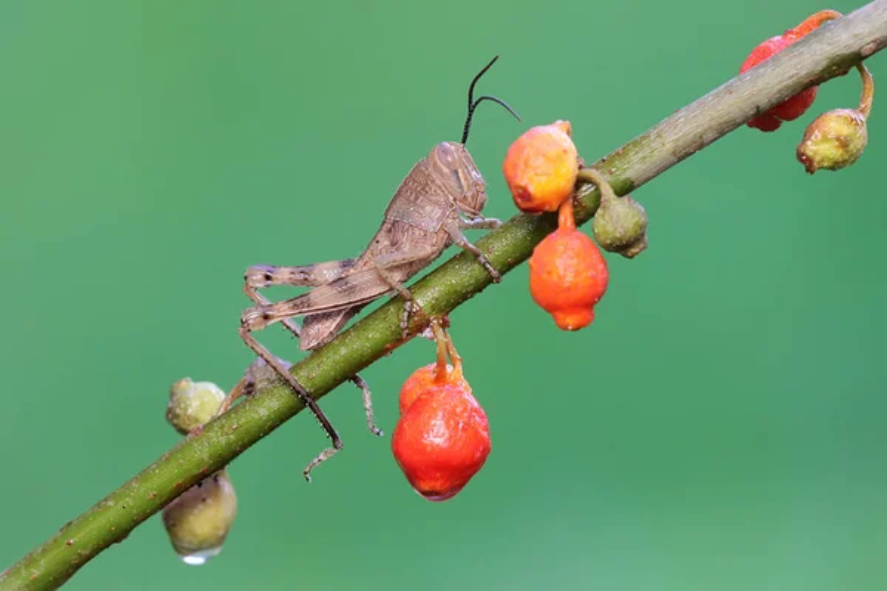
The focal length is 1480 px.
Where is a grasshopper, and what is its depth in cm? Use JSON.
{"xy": [379, 263], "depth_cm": 12.9}
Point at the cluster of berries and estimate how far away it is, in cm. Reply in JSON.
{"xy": [566, 246], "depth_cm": 9.7}
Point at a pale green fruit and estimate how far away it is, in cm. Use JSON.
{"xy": [201, 519], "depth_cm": 12.5}
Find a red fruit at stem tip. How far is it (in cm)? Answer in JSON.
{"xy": [442, 441], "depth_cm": 10.4}
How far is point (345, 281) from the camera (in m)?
0.132
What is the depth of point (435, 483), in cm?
10.6
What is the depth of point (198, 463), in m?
0.111
